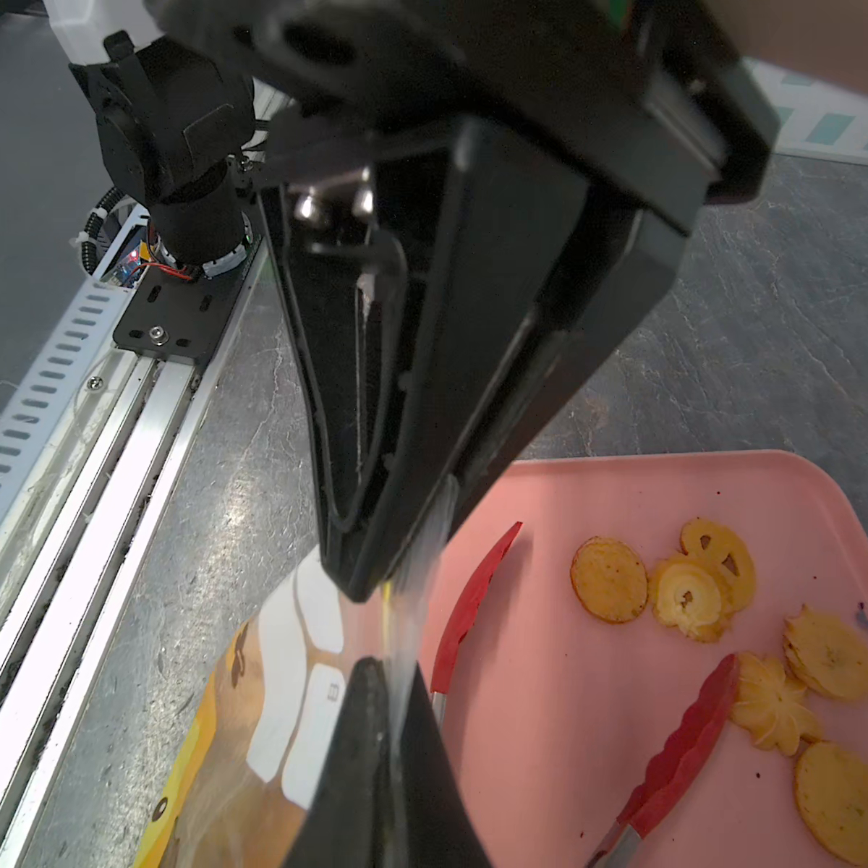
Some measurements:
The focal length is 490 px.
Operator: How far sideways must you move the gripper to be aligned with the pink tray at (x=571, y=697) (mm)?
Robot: Just about 91 mm to the right.
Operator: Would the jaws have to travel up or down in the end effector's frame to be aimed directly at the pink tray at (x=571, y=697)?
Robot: The gripper should go down.
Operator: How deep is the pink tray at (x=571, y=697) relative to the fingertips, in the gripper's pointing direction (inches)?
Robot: Around 3.9 in to go.
